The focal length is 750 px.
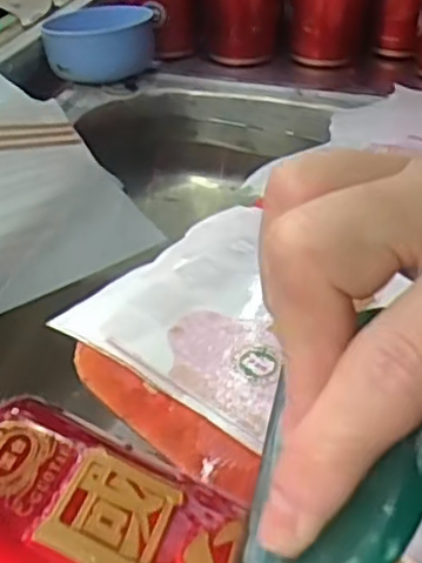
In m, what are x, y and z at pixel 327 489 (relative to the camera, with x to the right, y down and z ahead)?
(0.023, 0.041, 0.158)

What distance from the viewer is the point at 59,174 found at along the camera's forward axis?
603 mm

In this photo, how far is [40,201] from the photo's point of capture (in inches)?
22.80

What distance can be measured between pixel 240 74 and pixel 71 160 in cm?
22.0

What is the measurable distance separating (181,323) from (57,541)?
247 mm

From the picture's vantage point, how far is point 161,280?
0.47 m

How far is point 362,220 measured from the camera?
0.16m

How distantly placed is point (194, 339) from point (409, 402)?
0.27 m

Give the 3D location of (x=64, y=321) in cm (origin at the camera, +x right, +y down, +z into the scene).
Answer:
(-8.4, 2.3, 43.4)

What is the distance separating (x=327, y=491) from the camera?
0.519 ft

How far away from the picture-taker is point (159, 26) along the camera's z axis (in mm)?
733

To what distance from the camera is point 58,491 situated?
19.0cm

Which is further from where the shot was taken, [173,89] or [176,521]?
[173,89]

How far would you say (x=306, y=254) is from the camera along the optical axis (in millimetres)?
159

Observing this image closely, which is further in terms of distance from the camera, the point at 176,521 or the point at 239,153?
the point at 239,153

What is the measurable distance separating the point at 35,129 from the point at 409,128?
0.31 meters

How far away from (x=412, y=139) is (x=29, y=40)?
1.167 ft

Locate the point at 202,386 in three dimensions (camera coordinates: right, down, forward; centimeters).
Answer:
(-0.4, 5.2, 39.2)

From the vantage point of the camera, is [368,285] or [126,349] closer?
[368,285]

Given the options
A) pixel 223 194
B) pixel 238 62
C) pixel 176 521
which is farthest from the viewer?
pixel 238 62

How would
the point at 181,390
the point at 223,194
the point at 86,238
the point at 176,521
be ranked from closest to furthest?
the point at 176,521 → the point at 181,390 → the point at 86,238 → the point at 223,194

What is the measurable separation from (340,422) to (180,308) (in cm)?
28.9

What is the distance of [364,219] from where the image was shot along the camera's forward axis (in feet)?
0.53
